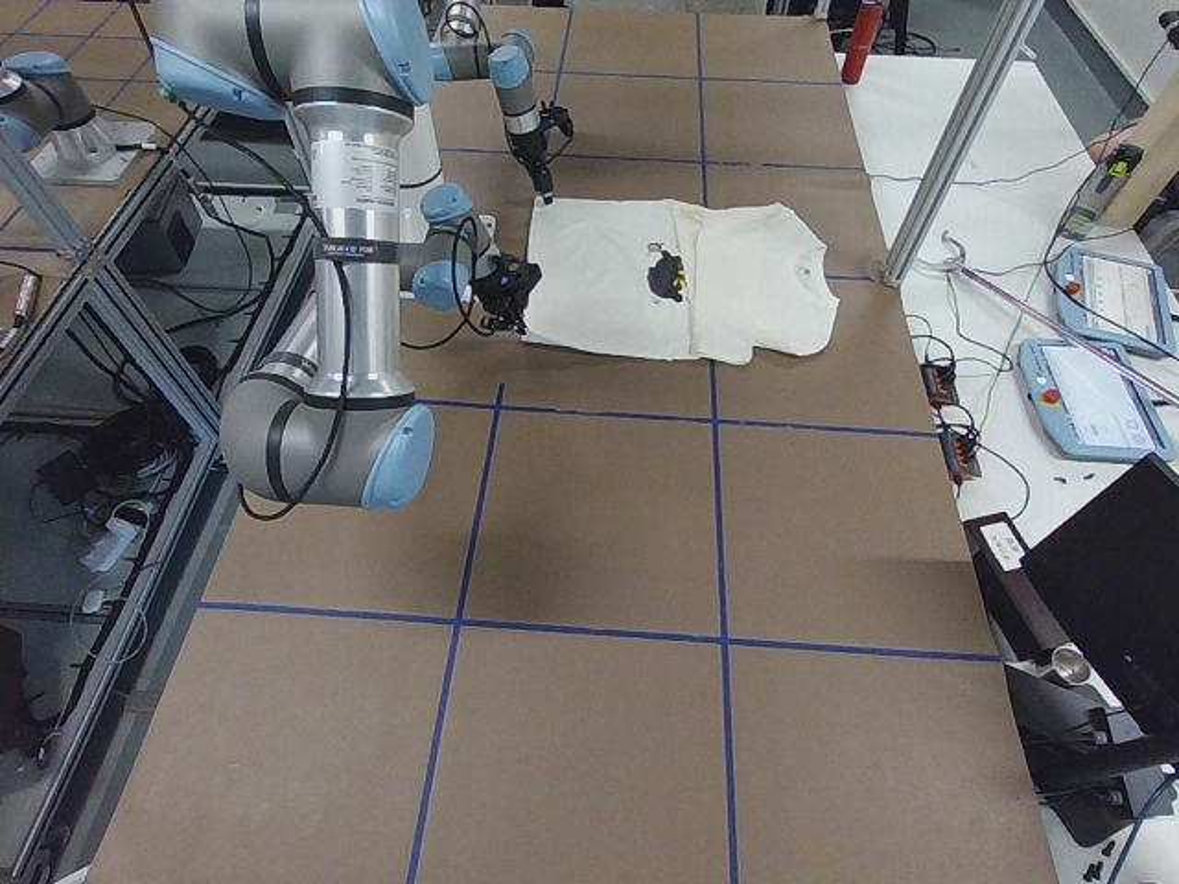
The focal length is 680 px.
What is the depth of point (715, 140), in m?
1.768
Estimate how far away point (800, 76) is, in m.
1.953
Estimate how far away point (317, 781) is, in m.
0.901
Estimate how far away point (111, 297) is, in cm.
162.3
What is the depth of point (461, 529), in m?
1.115
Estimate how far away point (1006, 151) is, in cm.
192.6
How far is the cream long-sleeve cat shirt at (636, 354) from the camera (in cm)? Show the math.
Real size: about 43.5 cm
Edge pixels: (525, 343), (748, 365)
Size in the image = sqrt((748 - 525)^2 + (365 - 343)^2) = 224 px
Depth = focal length * real size / size in the image = 680 * 43.5 / 224 = 132.1 cm
